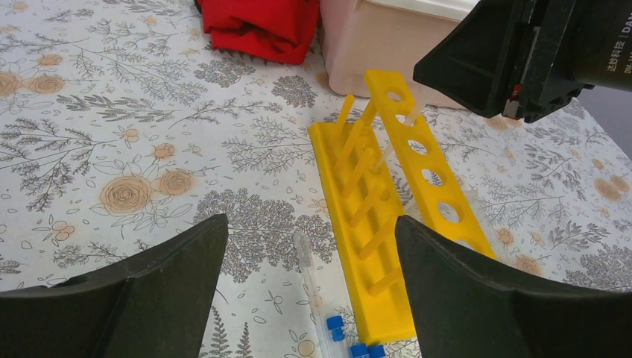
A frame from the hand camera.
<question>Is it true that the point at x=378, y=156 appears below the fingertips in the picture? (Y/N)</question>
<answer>N</answer>
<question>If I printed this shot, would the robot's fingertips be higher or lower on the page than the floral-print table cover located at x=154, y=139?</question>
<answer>lower</answer>
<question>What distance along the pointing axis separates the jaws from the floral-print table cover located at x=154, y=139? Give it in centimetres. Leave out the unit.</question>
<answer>15</answer>
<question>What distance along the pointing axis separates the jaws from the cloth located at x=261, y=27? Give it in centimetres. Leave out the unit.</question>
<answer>33</answer>
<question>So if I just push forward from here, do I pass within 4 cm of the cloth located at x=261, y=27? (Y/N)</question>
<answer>N</answer>
